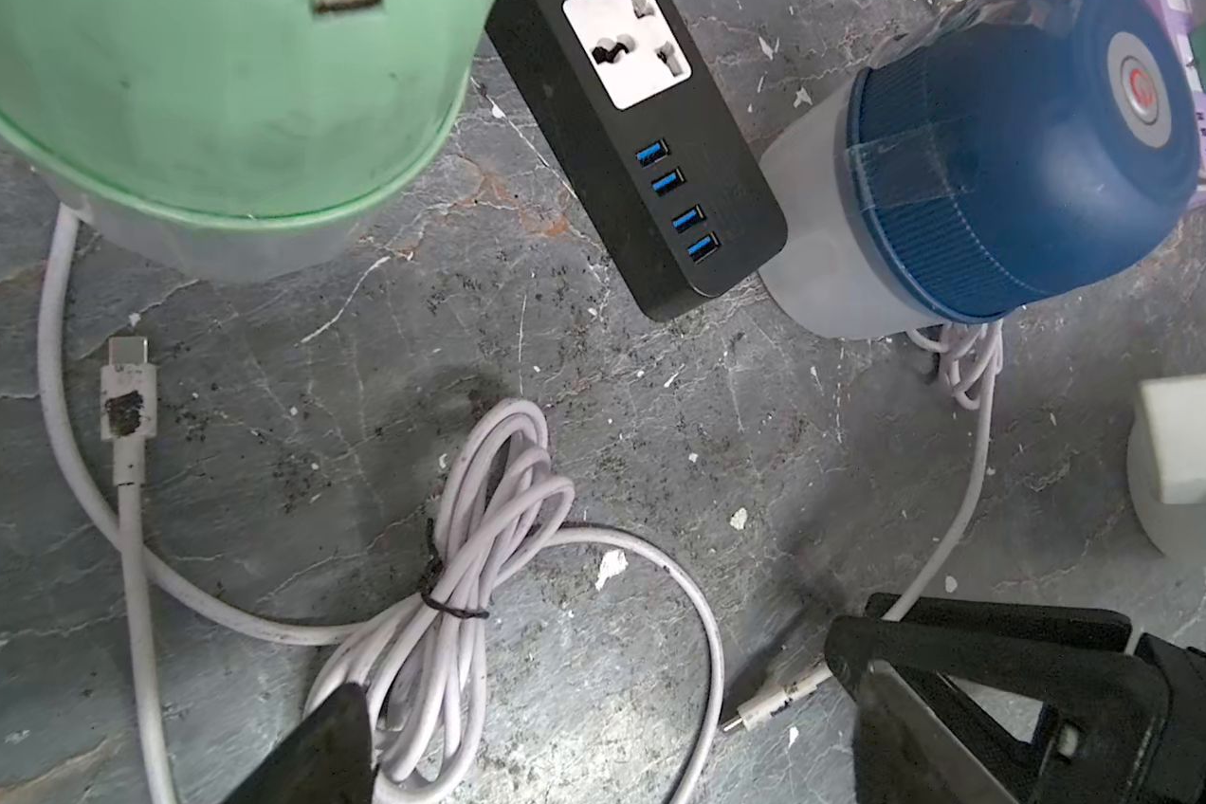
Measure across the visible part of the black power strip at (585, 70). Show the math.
Physical size ≈ 5.6 cm
Edges: (526, 102), (682, 19)
Apparent size = √((682 − 526)² + (102 − 19)²) = 177 px
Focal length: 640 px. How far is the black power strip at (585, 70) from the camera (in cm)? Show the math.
Distance from the camera = focal length × physical size ÷ apparent size = 640 × 5.6 ÷ 177 = 20.2 cm
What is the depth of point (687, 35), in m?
0.207
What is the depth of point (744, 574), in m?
0.221
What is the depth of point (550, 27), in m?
0.184
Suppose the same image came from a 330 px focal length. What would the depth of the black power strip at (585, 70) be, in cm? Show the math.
Distance from the camera = focal length × physical size ÷ apparent size = 330 × 5.6 ÷ 177 = 10.4 cm
